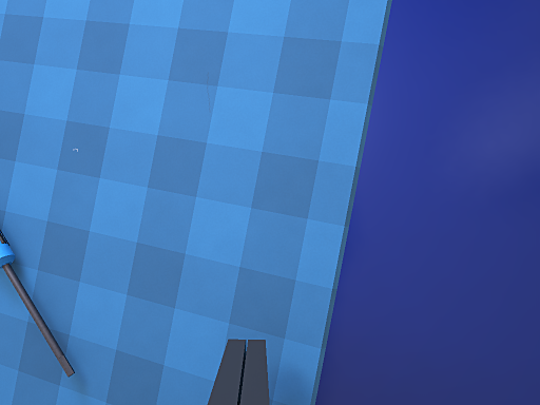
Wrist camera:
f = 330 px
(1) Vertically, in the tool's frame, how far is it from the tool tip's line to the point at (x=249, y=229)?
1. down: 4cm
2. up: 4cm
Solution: 2.
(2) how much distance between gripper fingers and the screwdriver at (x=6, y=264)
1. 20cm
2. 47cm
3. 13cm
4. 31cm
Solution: 3.
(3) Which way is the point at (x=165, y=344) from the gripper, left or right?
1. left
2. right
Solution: 1.
